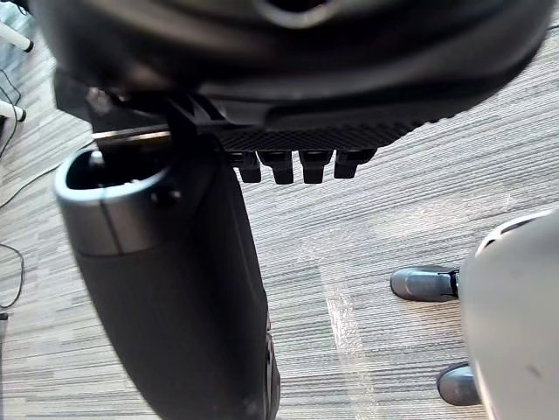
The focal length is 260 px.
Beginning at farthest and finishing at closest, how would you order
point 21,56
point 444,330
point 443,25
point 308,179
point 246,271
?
1. point 21,56
2. point 444,330
3. point 308,179
4. point 246,271
5. point 443,25

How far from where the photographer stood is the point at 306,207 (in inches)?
24.56

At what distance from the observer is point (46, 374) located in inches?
33.21

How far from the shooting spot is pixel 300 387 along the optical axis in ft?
1.867

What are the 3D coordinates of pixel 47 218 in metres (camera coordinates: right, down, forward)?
(-0.883, 0.018, 0.955)

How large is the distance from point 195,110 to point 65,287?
3.695 feet

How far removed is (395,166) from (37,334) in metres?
1.255

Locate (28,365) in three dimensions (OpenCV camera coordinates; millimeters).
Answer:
(-902, 530, 879)

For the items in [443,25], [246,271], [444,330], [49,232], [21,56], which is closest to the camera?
[443,25]

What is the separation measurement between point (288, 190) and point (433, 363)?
46.2 centimetres

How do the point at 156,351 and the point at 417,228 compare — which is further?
the point at 417,228

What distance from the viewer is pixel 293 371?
0.579 meters

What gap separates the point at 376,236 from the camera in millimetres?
560

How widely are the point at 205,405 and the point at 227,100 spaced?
0.067 m

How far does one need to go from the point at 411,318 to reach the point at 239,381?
0.547 meters

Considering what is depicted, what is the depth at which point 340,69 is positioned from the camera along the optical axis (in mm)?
44

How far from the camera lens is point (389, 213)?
55.8cm

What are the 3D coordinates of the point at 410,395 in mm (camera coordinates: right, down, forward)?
(239, 348, 499)

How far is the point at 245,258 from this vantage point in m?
0.065

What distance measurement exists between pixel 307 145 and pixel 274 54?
0.117ft

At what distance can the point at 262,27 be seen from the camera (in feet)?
0.125

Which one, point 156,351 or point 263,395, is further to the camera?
point 263,395

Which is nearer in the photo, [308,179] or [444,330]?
[308,179]
